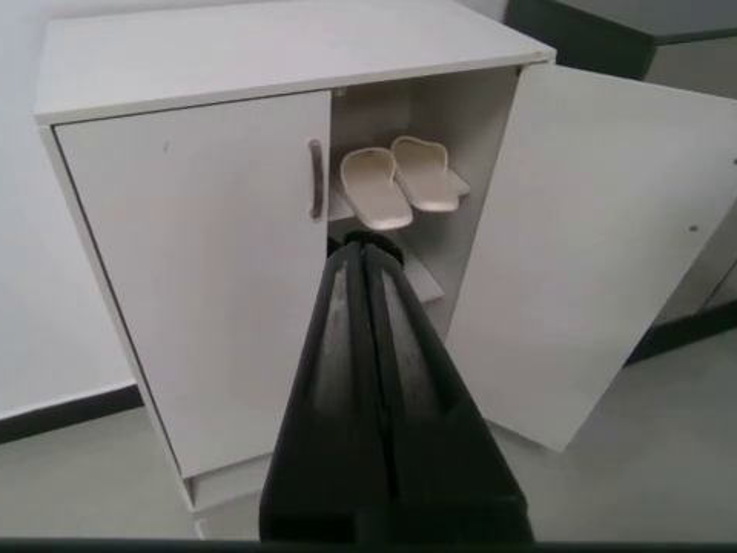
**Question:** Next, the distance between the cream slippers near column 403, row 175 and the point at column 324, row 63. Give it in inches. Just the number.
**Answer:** 11.4

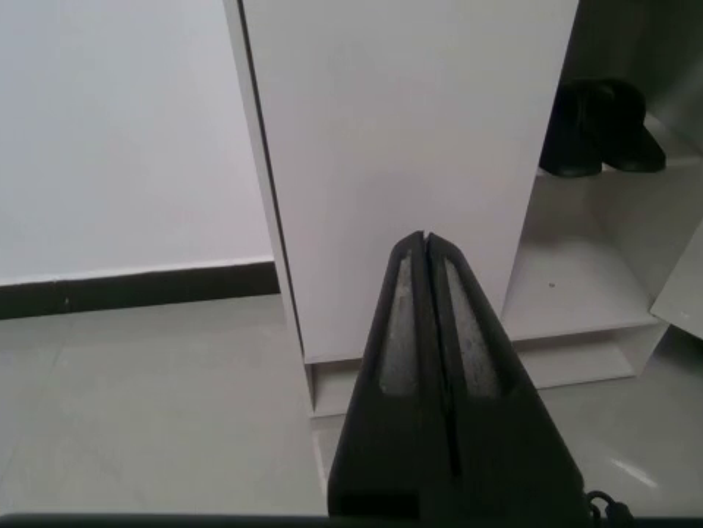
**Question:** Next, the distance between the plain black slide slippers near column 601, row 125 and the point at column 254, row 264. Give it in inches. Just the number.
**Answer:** 25.3

